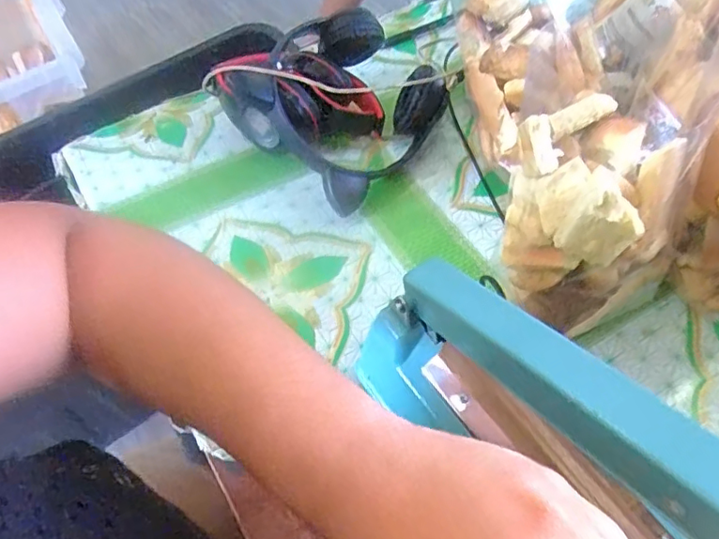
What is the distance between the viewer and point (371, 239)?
53.3 cm

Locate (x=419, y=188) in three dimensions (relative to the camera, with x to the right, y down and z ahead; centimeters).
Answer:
(5.8, -7.9, 56.1)

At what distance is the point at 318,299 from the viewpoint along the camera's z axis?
1.605 feet

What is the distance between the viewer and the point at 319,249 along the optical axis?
52.4 centimetres

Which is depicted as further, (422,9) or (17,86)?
(17,86)

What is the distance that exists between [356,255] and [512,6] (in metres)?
0.25

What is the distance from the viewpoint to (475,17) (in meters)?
0.47

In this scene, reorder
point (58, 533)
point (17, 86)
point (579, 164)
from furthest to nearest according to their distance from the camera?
point (17, 86) > point (579, 164) > point (58, 533)

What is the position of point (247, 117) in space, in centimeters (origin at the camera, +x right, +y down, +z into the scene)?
(-10.4, -14.1, 53.4)

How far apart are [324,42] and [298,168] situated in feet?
0.42

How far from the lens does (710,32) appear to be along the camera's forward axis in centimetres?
44.9

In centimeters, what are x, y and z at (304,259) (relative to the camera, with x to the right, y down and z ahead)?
(-4.9, -0.9, 51.5)

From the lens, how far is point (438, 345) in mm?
367

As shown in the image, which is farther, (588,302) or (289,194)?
(289,194)

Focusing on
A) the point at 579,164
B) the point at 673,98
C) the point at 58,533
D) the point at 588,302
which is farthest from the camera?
the point at 673,98

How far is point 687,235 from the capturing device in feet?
1.39

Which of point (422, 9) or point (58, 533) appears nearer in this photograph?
point (58, 533)

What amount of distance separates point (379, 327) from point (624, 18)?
0.41 metres

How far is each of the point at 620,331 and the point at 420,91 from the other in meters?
0.29

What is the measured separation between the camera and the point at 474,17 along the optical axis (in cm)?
47.2

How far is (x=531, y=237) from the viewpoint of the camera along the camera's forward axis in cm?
40.6

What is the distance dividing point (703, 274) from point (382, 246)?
10.10 inches

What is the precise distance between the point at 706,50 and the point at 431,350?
1.055ft
